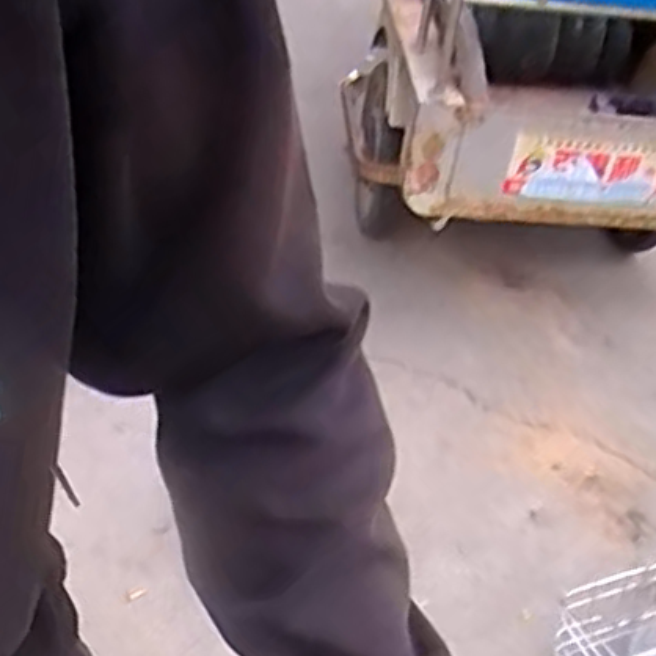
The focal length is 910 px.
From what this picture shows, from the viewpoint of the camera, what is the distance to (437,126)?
199.1cm

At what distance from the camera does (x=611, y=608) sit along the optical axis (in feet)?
4.832

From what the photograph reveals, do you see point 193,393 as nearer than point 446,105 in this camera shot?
Yes

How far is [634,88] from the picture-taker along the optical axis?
2342mm

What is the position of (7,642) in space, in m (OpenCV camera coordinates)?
(-0.116, 0.114, 0.315)

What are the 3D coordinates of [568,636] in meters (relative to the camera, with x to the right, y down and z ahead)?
(0.382, 0.491, 1.401)

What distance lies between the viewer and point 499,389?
7.222 ft

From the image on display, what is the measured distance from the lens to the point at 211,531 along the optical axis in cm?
39.0

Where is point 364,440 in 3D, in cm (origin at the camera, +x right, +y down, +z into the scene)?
(1.5, 4.7, 37.0)

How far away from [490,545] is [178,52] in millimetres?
1660

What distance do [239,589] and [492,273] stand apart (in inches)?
87.90

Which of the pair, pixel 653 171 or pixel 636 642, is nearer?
pixel 636 642

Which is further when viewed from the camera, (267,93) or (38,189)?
(267,93)

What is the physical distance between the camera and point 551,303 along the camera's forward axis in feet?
7.722

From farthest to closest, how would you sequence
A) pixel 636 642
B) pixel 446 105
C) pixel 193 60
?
pixel 446 105
pixel 636 642
pixel 193 60

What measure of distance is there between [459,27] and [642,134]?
50.2 centimetres

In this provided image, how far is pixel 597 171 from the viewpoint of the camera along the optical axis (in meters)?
2.022

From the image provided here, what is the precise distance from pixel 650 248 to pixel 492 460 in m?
0.936

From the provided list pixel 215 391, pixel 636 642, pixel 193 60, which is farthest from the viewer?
pixel 636 642

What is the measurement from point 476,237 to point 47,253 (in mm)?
2598

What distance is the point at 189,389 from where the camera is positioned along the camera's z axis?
0.369 meters

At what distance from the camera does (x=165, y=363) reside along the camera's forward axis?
368 mm

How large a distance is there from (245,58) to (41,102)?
92mm
